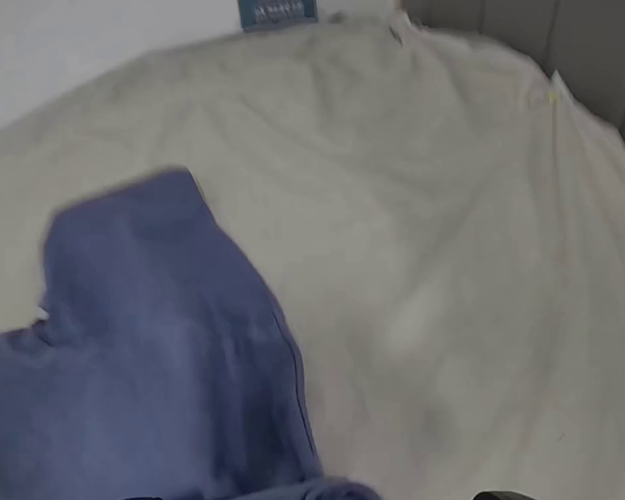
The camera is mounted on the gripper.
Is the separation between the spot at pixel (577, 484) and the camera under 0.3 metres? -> Yes.
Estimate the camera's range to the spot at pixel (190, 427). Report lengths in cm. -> That's 16.7 centimetres.
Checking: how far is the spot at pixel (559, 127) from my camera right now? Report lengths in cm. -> Depth: 34.8 centimetres.
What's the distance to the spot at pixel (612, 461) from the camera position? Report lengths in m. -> I'd estimate 0.148 metres.
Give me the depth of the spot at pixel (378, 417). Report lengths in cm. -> The depth is 18.4 centimetres.
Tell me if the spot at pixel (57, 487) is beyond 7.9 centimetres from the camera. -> Yes.
